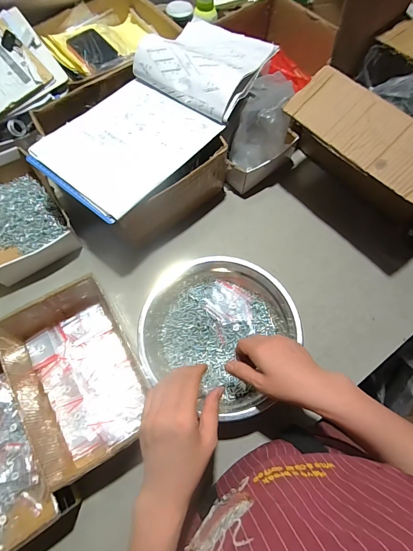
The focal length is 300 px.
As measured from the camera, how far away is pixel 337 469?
0.997ft

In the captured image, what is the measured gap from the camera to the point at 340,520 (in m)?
0.23

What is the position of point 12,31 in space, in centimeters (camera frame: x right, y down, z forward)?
(-38.9, -48.8, 60.6)

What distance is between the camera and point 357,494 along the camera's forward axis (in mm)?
262

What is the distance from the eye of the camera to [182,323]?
1.708 feet

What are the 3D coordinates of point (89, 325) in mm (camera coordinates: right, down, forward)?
(-203, 86, 526)

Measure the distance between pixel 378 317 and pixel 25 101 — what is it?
791 millimetres

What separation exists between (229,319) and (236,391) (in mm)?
116

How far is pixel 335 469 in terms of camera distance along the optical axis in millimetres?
305

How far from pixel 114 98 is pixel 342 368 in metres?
0.65

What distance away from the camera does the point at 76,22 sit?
73.1 cm

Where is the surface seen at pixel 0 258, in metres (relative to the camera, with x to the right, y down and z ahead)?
(-0.401, -0.033, 0.589)

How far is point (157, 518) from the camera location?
30.2 cm

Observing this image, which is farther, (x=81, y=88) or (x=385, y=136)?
(x=81, y=88)

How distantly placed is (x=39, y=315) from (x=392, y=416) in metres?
0.52

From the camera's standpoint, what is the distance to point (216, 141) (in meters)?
0.56

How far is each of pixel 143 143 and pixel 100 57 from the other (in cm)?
30.1

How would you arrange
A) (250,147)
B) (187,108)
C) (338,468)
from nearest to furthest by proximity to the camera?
(338,468)
(187,108)
(250,147)

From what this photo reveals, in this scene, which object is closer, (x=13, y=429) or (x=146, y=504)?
(x=146, y=504)

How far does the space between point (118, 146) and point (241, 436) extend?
0.53m

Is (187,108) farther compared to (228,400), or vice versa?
(187,108)

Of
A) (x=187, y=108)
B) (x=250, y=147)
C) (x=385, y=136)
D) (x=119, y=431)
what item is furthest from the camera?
(x=250, y=147)

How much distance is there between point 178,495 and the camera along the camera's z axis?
12.23 inches
